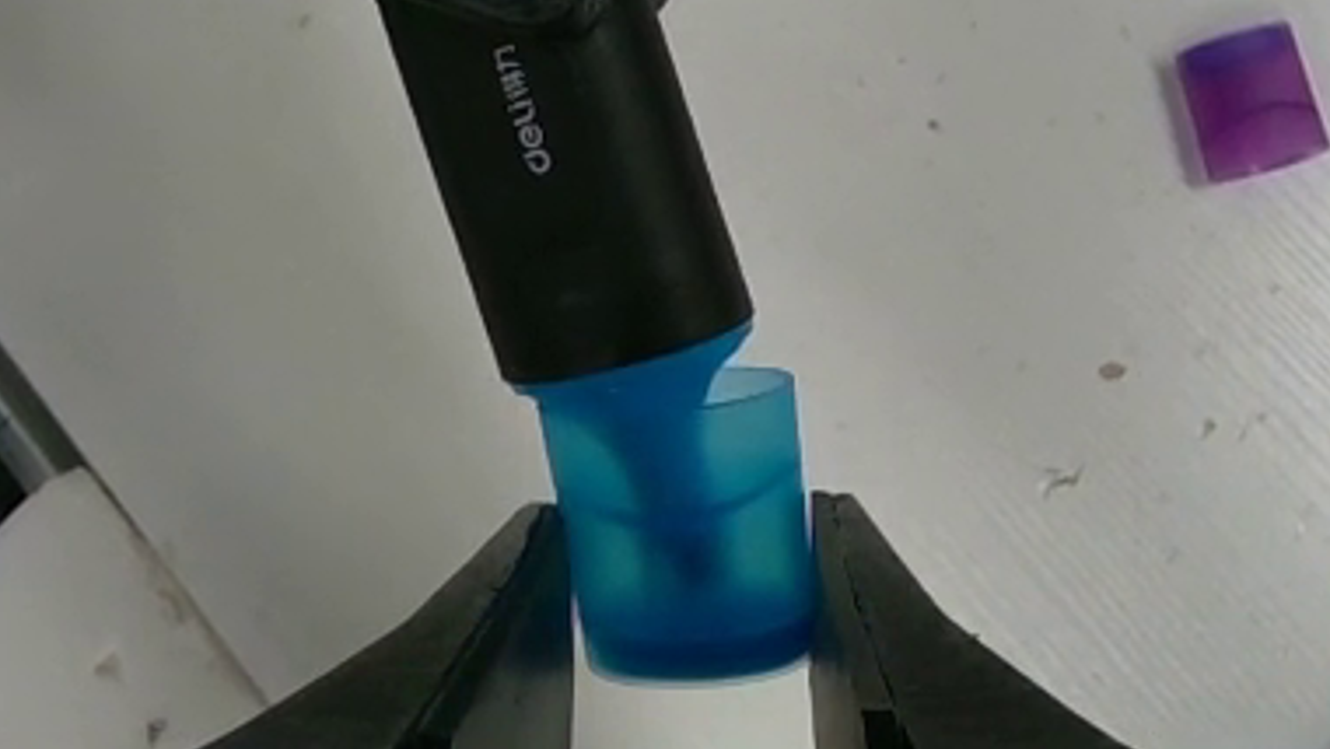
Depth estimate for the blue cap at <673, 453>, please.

12.9 cm.

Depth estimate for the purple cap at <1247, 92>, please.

30.2 cm.

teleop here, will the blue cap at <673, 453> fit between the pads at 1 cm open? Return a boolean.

False

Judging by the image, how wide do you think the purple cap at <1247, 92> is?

2.6 cm.

